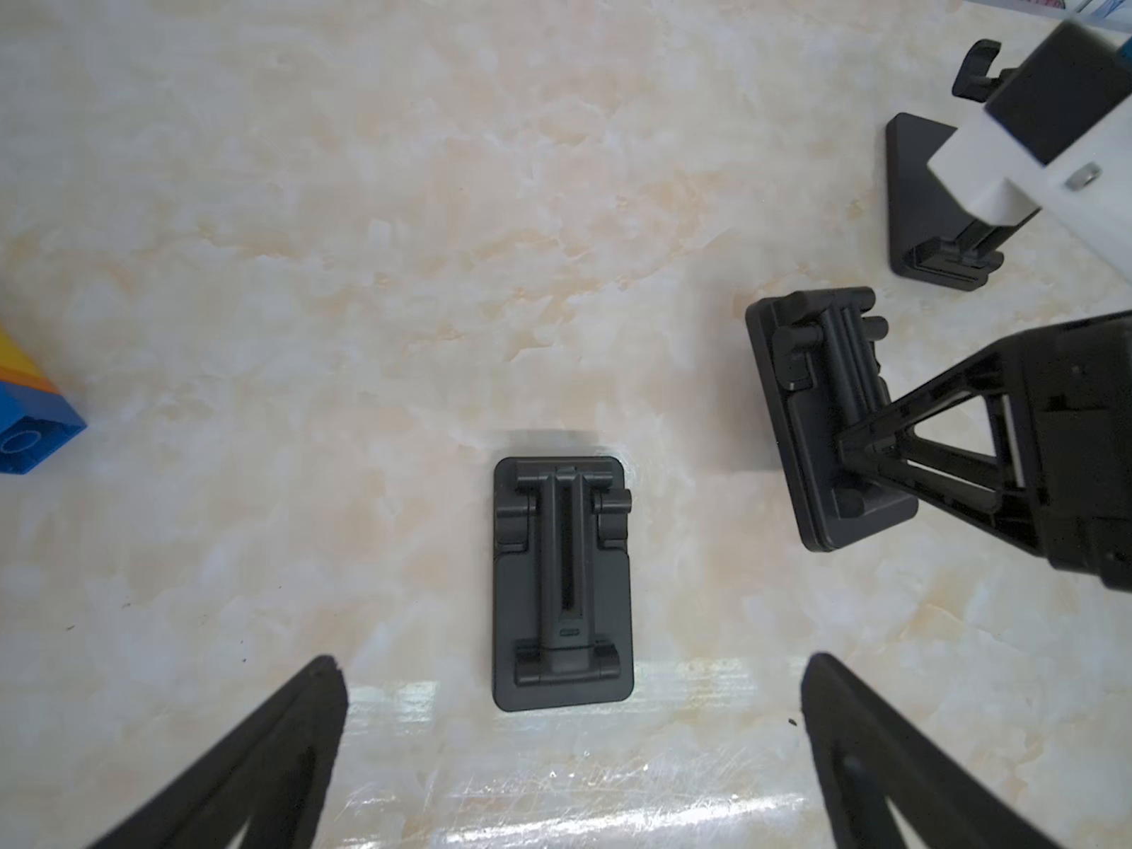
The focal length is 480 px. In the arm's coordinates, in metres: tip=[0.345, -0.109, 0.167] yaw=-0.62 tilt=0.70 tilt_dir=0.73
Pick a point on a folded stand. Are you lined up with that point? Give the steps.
Folded stand: pixel (561, 584)
Going straight down, the gripper lands at: (524, 590)
Offset right in the image ≈ 0.016 m
Offset up in the image ≈ 0.003 m
Image right, in the arm's axes = (cos(yaw), sin(yaw)) = (cos(-0.62), sin(-0.62)) = (0.814, -0.581)
Image up, in the arm's axes = (-sin(yaw), cos(yaw)) = (0.581, 0.814)
Move = offset right × image right + offset up × image up = 0.016 × (0.814, -0.581) + 0.003 × (0.581, 0.814) = (0.015, -0.007) m
New position = tip + move = (0.345, -0.109) + (0.015, -0.007) = (0.360, -0.116) m
Distance to move = √(0.015² + (-0.007)²) = 0.017 m
Lined up (within 0.02 m)? 0.017 < 0.02, so yes
